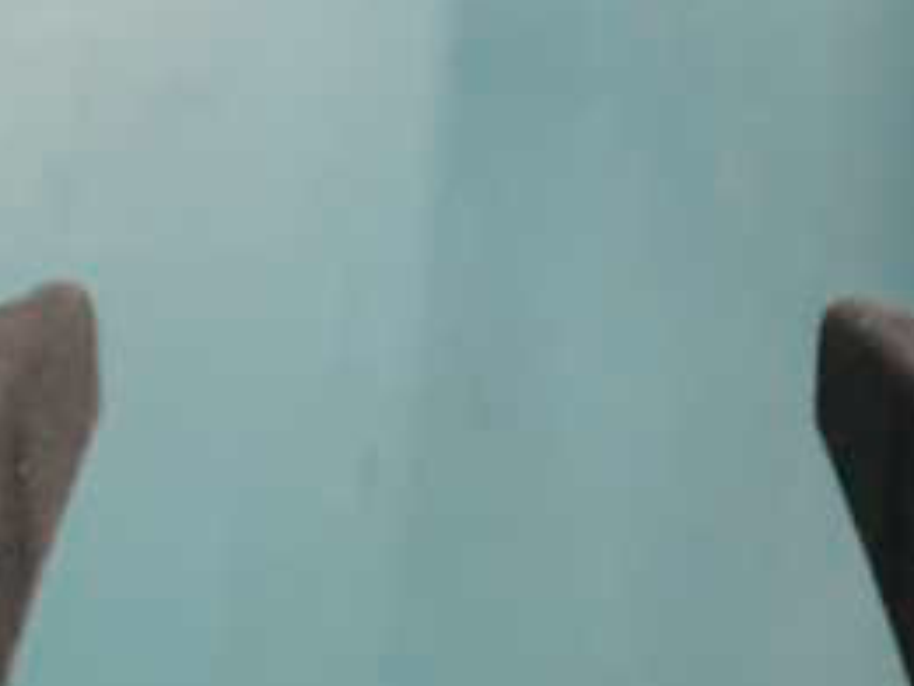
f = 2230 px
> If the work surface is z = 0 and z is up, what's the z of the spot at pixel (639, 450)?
Approximately 0.0 centimeters
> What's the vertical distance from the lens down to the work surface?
Approximately 26.2 centimeters
